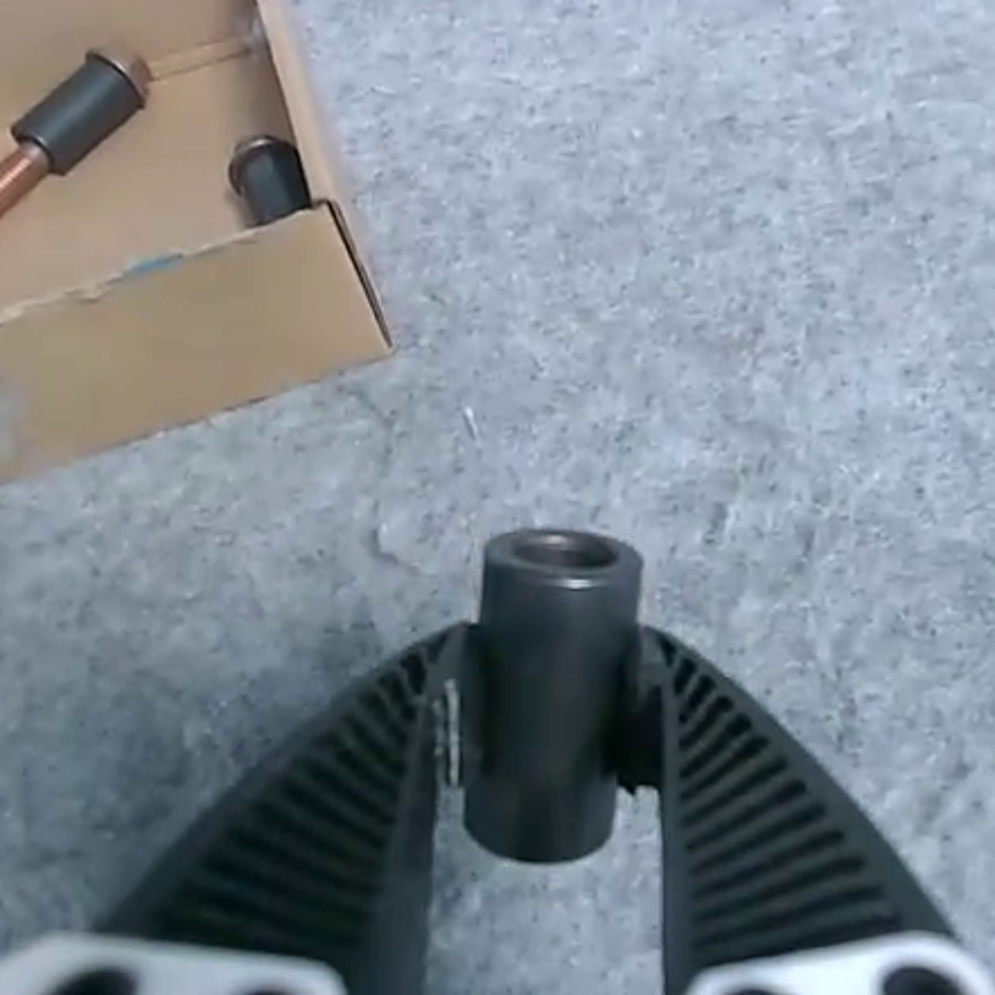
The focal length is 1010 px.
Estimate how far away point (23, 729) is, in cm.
20.8
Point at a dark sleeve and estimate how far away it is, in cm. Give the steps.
Pixel: (547, 756)
Edges: (521, 861), (568, 531)
Size in pixels = sqrt((568 - 521)^2 + (861 - 531)^2) = 333 px
Real size: about 3.9 cm
Depth = focal length * real size / size in pixels = 1010 * 3.9 / 333 = 11.8 cm
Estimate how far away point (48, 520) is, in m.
0.238
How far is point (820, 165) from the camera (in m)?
0.276
